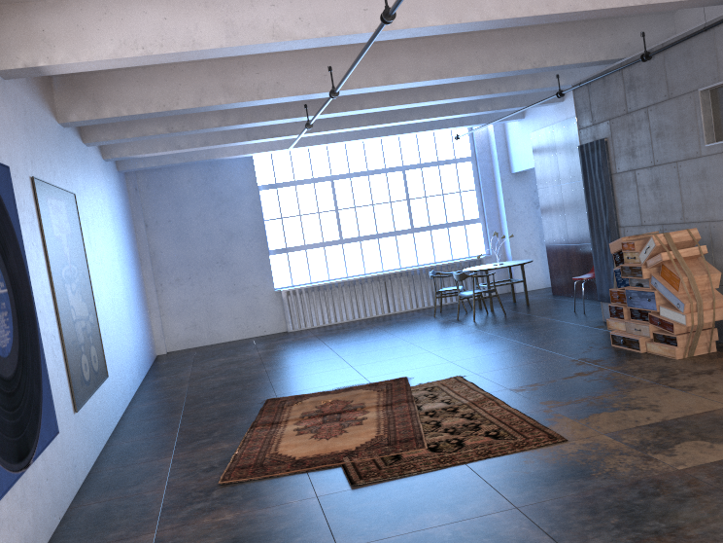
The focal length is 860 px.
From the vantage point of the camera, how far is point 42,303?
7283 millimetres

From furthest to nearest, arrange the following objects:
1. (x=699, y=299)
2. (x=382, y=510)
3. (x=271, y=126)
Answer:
(x=271, y=126) > (x=699, y=299) > (x=382, y=510)

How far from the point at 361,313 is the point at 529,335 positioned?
6210 millimetres

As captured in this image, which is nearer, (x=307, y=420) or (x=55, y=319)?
(x=55, y=319)

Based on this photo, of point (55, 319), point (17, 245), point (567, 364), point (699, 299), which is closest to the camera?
point (17, 245)

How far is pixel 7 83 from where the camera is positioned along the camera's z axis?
7.44m

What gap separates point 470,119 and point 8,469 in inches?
496

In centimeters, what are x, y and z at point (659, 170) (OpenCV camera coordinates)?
(349, -118, 991)

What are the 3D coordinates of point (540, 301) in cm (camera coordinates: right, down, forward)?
(333, 55, 1580)

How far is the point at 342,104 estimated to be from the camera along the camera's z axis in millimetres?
12143

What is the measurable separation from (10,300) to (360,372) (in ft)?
18.4

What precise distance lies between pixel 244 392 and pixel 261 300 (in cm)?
665

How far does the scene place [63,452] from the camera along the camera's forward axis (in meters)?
7.09

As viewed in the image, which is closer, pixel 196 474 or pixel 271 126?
pixel 196 474

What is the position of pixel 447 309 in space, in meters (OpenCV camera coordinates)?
(1.70, 0.76, 16.85)

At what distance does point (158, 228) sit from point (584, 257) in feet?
27.0

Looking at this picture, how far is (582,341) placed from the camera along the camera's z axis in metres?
10.7

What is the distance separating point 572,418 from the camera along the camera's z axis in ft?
23.0

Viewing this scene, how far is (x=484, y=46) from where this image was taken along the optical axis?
416 inches

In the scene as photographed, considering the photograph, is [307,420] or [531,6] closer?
[531,6]

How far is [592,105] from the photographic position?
448 inches

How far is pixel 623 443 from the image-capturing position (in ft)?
20.0

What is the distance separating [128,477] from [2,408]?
2.26 metres
